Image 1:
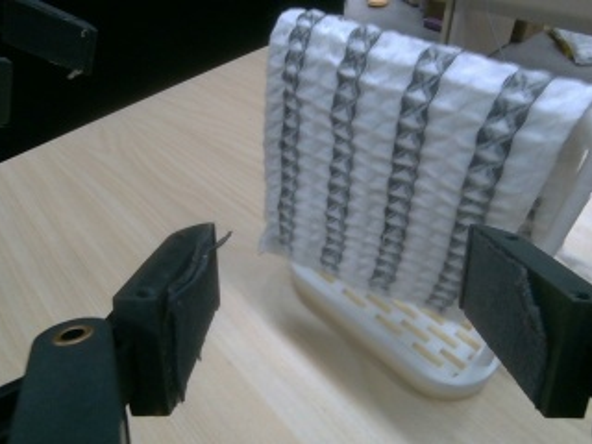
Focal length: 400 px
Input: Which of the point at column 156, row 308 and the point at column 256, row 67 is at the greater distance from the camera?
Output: the point at column 256, row 67
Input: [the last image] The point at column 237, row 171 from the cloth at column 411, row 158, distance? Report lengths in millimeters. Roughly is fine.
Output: 277 millimetres
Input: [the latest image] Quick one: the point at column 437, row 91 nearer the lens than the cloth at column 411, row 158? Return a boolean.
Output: true
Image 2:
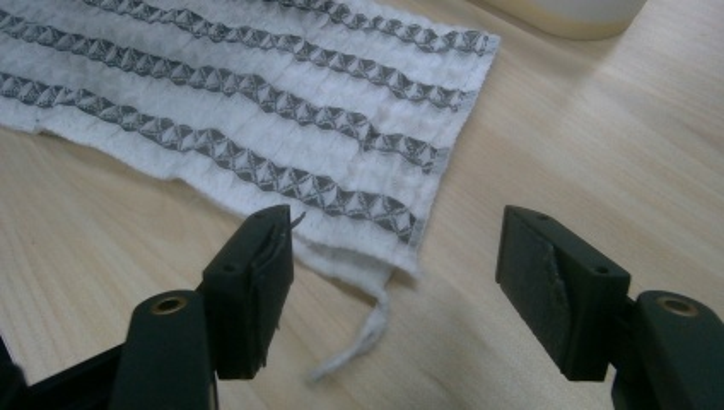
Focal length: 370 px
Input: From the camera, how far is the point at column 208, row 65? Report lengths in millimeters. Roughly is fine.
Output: 180 millimetres
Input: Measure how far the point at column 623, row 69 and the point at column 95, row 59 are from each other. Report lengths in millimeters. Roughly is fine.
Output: 265 millimetres
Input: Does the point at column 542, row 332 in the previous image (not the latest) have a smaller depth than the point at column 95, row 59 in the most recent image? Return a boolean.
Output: true
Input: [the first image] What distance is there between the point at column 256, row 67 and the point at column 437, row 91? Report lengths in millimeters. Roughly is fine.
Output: 489 millimetres
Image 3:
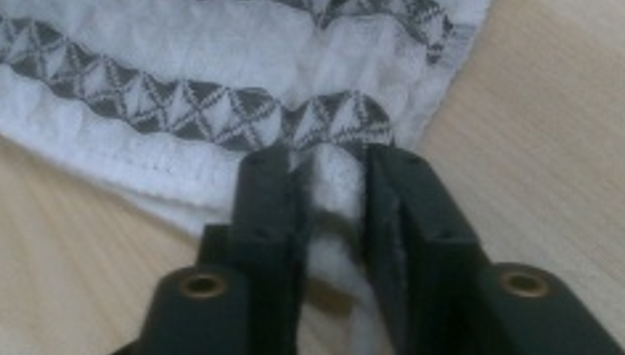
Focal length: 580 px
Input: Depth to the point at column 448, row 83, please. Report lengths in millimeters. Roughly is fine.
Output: 113 millimetres
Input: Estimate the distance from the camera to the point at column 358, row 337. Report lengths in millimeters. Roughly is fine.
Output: 92 millimetres
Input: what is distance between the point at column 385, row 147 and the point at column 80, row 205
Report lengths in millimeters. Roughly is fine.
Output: 57 millimetres
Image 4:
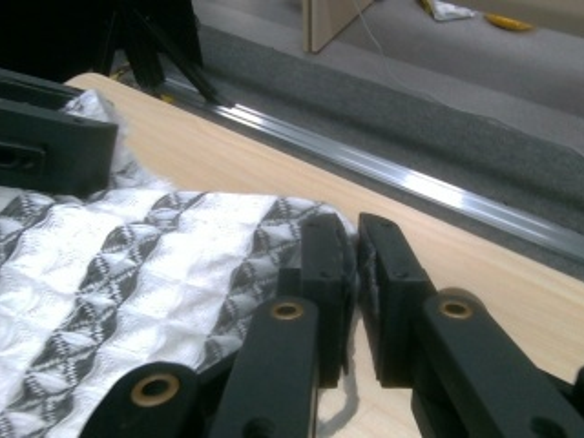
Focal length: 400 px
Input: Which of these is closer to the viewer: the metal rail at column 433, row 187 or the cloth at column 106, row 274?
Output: the cloth
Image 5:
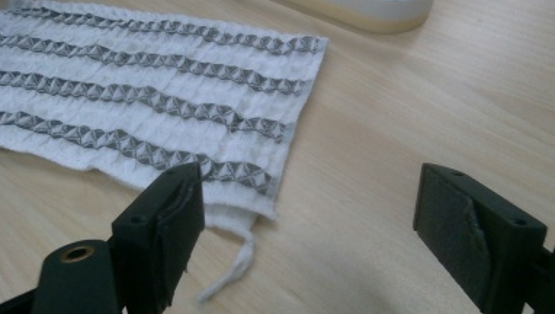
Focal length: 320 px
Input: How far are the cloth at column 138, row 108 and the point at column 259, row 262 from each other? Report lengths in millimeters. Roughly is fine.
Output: 117 millimetres
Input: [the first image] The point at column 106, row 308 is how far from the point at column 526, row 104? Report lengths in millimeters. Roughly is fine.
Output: 315 millimetres
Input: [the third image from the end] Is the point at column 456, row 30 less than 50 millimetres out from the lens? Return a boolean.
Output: false
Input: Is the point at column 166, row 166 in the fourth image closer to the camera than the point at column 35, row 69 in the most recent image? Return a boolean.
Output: false
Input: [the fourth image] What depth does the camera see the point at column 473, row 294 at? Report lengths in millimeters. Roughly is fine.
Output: 331 millimetres
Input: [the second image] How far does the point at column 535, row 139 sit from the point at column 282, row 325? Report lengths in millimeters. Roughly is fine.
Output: 128 millimetres
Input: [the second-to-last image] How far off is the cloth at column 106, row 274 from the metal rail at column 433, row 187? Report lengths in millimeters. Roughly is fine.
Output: 1193 millimetres
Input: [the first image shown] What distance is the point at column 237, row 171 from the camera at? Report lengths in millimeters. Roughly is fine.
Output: 427 millimetres
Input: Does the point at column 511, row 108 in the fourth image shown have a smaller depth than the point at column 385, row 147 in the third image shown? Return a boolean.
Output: false
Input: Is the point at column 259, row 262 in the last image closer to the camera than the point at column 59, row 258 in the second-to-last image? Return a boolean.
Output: false
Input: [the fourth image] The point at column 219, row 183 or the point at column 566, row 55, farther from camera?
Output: the point at column 566, row 55
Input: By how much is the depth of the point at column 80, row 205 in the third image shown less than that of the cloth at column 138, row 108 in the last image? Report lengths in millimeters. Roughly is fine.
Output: 83 millimetres
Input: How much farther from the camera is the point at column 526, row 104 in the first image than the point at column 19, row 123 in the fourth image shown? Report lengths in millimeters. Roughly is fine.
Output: 22 millimetres
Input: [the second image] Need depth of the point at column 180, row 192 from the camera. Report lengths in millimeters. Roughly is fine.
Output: 151 millimetres
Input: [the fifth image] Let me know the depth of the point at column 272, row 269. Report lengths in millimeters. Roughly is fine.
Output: 138 millimetres
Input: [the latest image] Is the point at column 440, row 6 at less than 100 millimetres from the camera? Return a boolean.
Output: false
